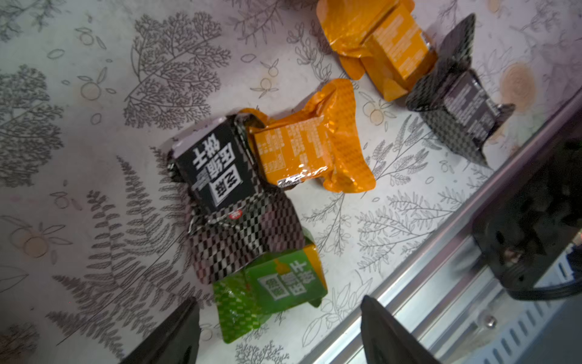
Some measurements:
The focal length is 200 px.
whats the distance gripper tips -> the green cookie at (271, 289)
0.012 m
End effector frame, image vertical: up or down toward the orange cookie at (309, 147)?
up
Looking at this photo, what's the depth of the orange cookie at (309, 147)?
0.112 m
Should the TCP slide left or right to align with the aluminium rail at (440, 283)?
right
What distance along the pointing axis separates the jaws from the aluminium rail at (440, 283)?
0.043 m
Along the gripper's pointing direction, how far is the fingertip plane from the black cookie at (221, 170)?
0.030 m
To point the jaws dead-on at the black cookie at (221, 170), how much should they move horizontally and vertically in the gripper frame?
0.031 m left, 0.051 m up
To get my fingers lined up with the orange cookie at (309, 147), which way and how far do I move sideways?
0.014 m right
